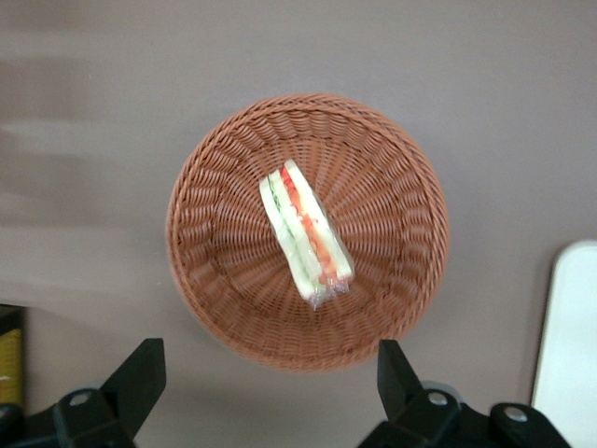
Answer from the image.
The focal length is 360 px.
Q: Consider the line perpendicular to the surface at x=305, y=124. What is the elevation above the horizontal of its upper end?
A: 26°
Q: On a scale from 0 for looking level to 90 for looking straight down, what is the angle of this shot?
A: 82°
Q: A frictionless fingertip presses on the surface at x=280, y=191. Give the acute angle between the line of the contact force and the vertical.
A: 49°
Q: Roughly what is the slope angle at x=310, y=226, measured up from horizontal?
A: 37°
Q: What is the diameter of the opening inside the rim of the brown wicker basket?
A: 0.274 m
